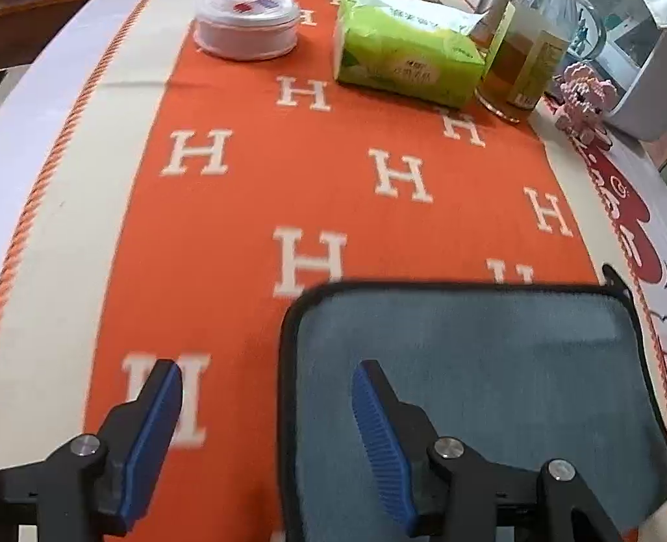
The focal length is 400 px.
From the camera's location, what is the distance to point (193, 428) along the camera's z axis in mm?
176

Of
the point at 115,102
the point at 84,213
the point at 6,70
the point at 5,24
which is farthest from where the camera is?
the point at 6,70

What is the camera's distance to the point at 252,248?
236 millimetres

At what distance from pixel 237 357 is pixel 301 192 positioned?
0.400ft

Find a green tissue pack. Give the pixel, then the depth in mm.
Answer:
(401, 50), 310 mm

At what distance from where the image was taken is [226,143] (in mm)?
276

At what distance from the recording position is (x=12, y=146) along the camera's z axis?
0.770 feet

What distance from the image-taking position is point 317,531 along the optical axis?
0.145 m

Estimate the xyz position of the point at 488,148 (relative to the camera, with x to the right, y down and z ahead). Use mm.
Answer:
(150, -113, 347)

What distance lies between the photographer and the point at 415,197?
28.8 cm

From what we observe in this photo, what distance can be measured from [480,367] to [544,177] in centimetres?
23.4

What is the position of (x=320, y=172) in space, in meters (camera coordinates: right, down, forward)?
(-0.008, -0.070, 0.279)

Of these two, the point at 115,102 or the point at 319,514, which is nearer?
the point at 319,514

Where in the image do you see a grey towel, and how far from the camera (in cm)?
(479, 381), 21.4 cm

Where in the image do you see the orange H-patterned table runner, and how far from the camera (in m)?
(239, 193), 0.255 m

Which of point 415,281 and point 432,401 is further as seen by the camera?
point 415,281

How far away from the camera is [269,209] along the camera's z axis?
0.830 ft

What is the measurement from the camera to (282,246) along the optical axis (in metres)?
0.241

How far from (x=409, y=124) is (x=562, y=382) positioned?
0.796 feet

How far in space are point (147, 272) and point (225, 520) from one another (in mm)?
143
